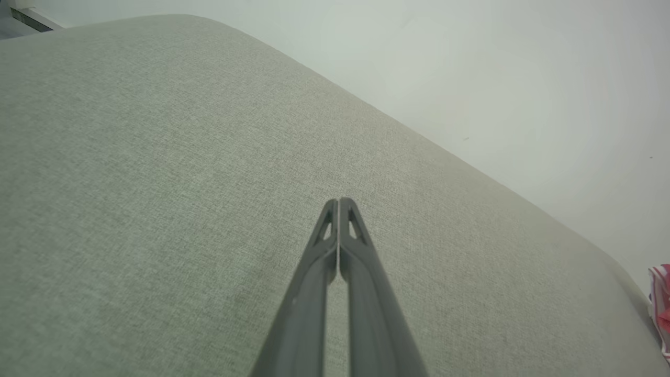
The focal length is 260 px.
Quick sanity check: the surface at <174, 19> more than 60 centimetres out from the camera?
no
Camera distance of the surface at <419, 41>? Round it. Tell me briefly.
Depth: 51 centimetres.
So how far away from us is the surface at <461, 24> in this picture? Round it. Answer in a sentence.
It's 48 centimetres away.
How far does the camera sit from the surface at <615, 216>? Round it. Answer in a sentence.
Its depth is about 65 centimetres.
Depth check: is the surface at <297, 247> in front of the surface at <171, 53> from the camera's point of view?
yes
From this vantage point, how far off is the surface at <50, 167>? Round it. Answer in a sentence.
The surface at <50, 167> sits about 14 centimetres away.
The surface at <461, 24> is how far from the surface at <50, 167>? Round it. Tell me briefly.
Close to 63 centimetres.
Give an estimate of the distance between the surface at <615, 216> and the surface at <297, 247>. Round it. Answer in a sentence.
It's about 92 centimetres.
